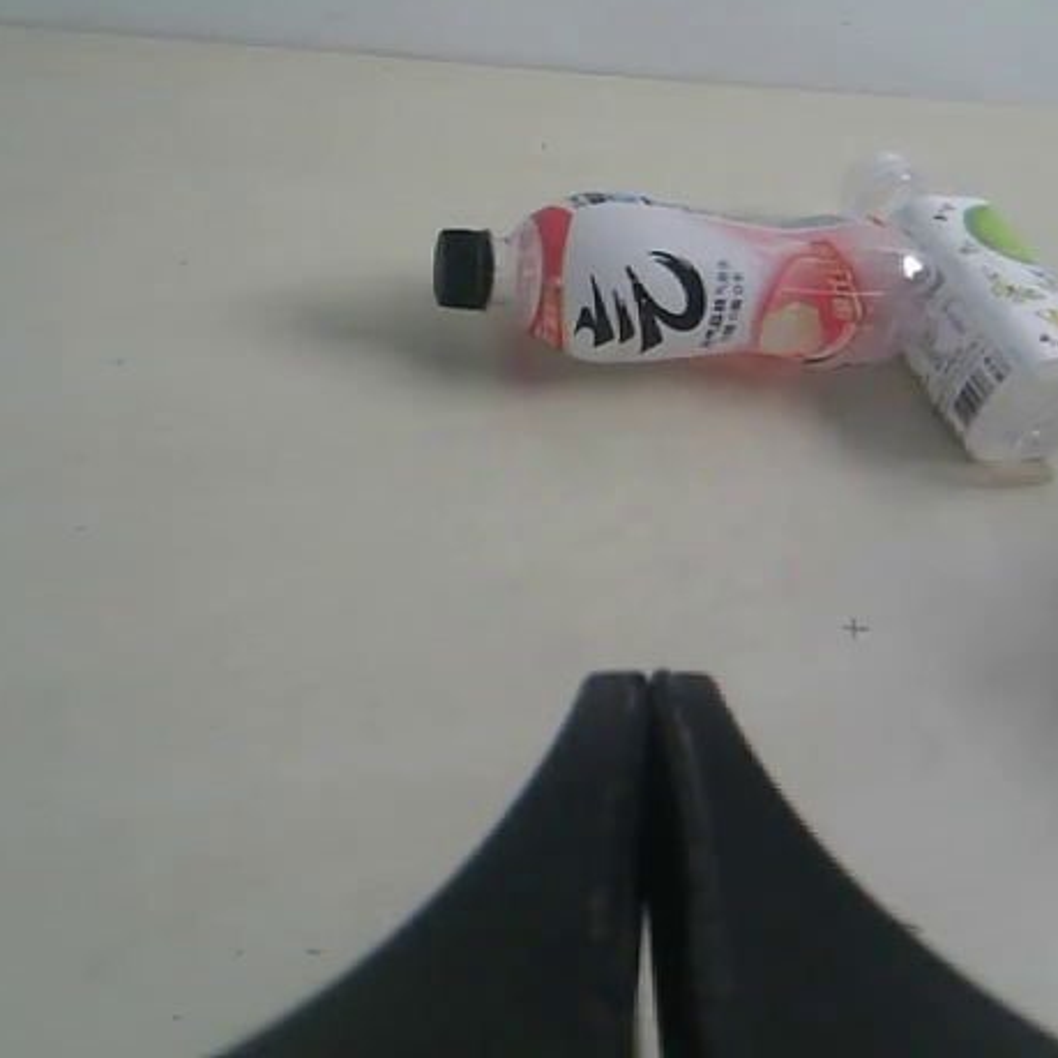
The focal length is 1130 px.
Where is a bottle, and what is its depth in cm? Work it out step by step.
Location: (1013, 365)
Edges: (904, 354), (1033, 253)
Span in pixels = sqrt((1033 - 904)^2 + (354 - 253)^2) = 164 px
Physical span: about 7.1 cm
Distance = focal length * physical span / span in pixels = 1130 * 7.1 / 164 = 48.9 cm
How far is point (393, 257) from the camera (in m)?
0.489
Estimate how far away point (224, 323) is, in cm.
43.6
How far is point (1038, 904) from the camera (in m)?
0.352
